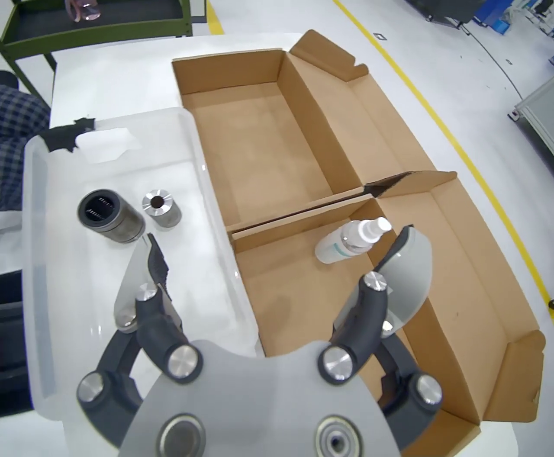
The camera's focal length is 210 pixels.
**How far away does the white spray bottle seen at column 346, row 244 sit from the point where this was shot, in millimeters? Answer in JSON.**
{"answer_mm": 238}

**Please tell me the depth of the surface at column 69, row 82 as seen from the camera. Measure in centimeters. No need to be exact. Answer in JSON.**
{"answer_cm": 38}

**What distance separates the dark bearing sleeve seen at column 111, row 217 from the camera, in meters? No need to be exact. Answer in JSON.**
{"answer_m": 0.24}

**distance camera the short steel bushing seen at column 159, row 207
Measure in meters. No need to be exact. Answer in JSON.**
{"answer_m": 0.27}

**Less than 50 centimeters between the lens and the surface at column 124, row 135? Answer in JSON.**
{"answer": true}

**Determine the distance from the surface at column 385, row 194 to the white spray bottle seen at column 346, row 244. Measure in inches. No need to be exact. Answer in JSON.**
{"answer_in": 5}

